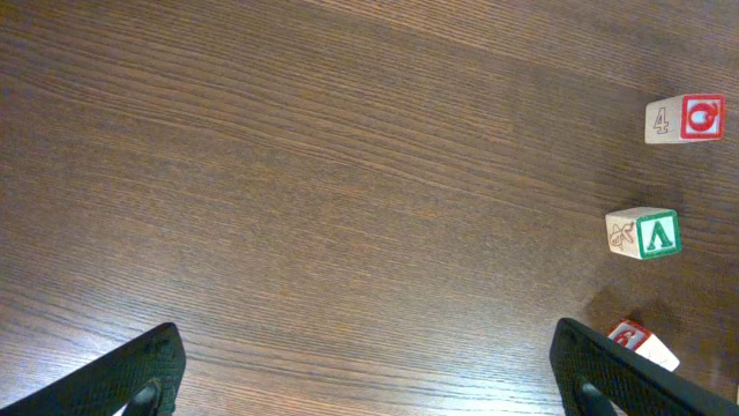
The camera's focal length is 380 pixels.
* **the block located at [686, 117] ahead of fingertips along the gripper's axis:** 180 millimeters
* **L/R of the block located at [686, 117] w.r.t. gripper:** right
